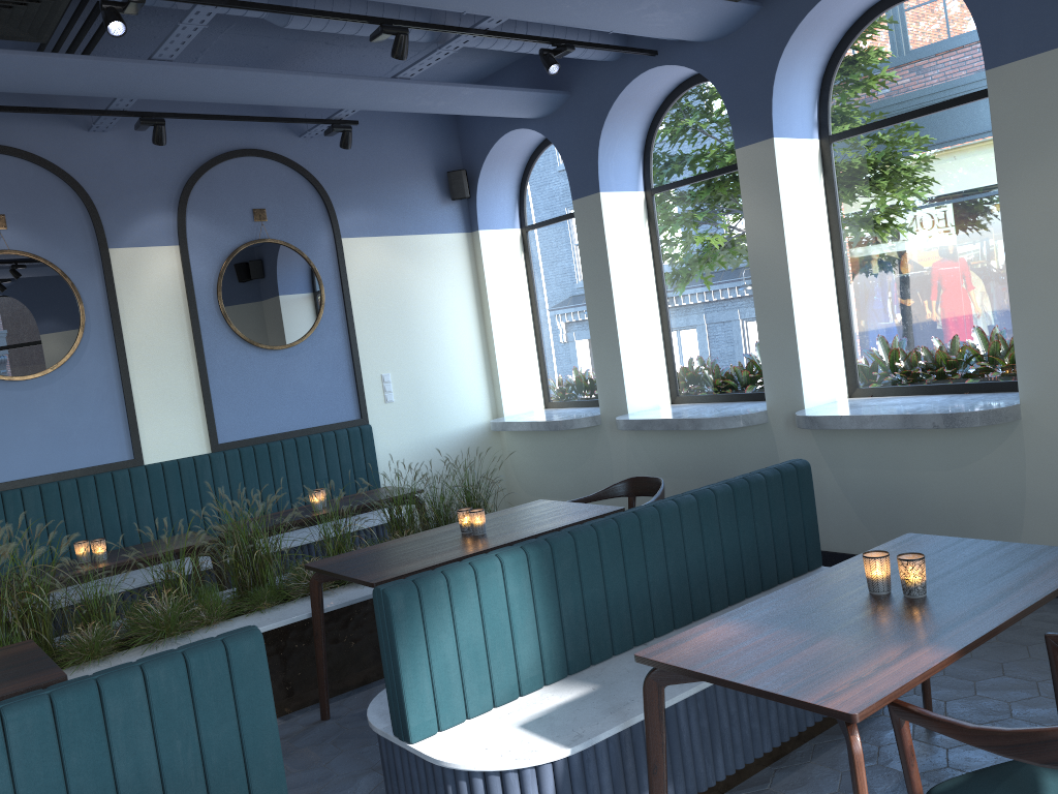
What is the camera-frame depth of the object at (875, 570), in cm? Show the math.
Edges: (876, 550), (879, 596)
Actual size parallel to the image plane ≈ 13.9 cm
Apparent size = √((879 − 876)² + (596 − 550)²) = 46 px
Focal length ≈ 920 px
Distance from the camera = focal length × actual size ÷ apparent size = 920 × 13.9 ÷ 46 = 278.0 cm
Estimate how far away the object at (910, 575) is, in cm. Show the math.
Edges: (910, 552), (916, 598)
Actual size parallel to the image plane ≈ 13.7 cm
Apparent size = √((916 − 910)² + (598 − 552)²) = 46 px
Distance from the camera = focal length × actual size ÷ apparent size = 920 × 13.7 ÷ 46 = 274.0 cm
